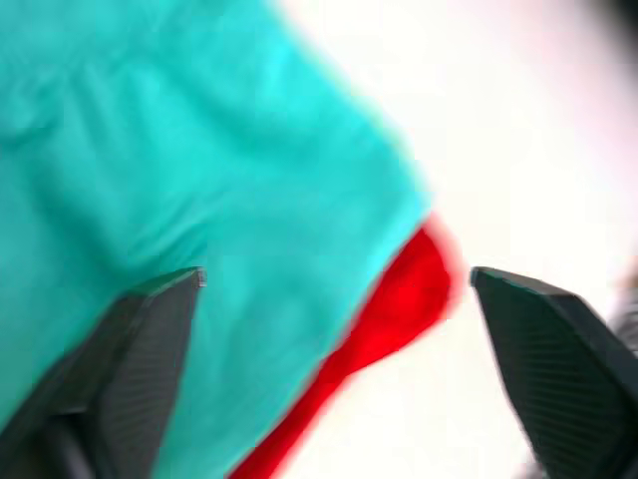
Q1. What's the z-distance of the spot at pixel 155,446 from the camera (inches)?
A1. Depth: 3 in.

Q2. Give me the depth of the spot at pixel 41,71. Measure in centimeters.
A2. Maybe 12 cm.

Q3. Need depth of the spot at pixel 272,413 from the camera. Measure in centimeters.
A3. That's 12 cm.

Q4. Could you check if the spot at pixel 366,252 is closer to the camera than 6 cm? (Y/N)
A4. N

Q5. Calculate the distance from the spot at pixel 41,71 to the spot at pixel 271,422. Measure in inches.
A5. Straight line: 5 in.

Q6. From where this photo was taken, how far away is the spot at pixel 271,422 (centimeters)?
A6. That's 11 cm.

